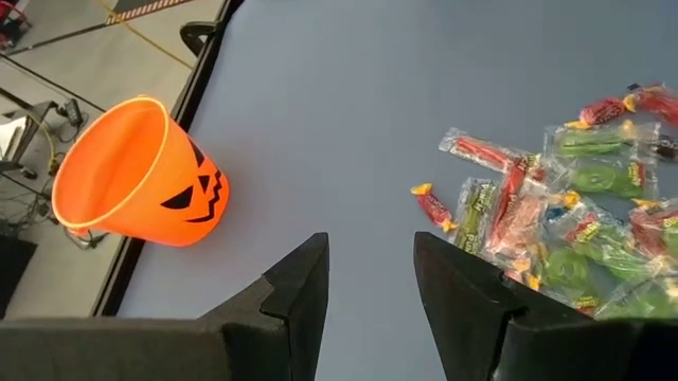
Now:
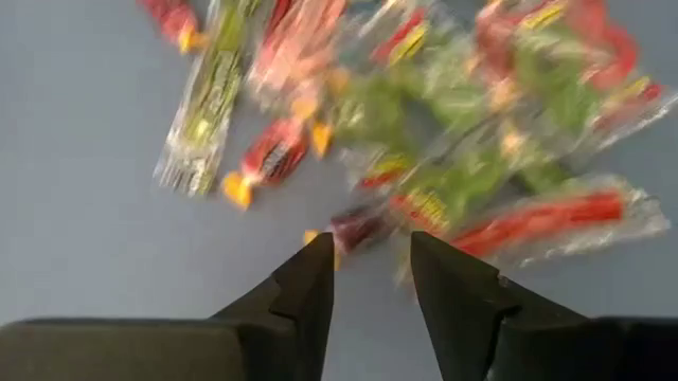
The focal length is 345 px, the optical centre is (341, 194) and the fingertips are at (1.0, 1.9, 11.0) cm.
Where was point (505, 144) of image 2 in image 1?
[670, 296]
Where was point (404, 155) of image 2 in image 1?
[593, 297]
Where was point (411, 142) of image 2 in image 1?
[598, 290]
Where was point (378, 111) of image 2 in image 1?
[572, 270]
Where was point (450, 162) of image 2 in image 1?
[629, 304]
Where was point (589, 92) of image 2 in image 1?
out of view
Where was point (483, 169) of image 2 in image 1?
[656, 310]
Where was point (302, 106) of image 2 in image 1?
[520, 265]
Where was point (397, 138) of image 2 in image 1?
[588, 287]
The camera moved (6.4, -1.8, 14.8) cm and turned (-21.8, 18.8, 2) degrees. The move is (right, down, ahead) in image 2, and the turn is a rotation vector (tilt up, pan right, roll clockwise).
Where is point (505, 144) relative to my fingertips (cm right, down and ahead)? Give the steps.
Match in image 1: (670, 296)
Lens distortion: small, but the parallax is too slight for a reliable depth
Depth ≈ 14.2 cm
Right of the camera = (x − centre x) × depth ÷ focal length = (505 − 341) × 14.2 ÷ 345 = 6.8 cm
Down from the camera = (y − centre y) × depth ÷ focal length = (144 − 194) × 14.2 ÷ 345 = -2.1 cm
Offset = (right, down, depth) − fingertips = (6.8, -2.1, 14.2) − (1.0, 1.9, 11.0) = (5.8, -4.0, 3.2) cm
Between the fingers? no
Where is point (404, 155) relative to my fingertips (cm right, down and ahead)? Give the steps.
Match in image 1: (593, 297)
Lens distortion: too large to triangulate
Depth ≈ 14.6 cm
Right of the camera = (x − centre x) × depth ÷ focal length = (404 − 341) × 14.6 ÷ 345 = 2.7 cm
Down from the camera = (y − centre y) × depth ÷ focal length = (155 − 194) × 14.6 ÷ 345 = -1.7 cm
Offset = (right, down, depth) − fingertips = (2.7, -1.7, 14.6) − (1.0, 1.9, 11.0) = (1.7, -3.6, 3.6) cm
Between the fingers? no
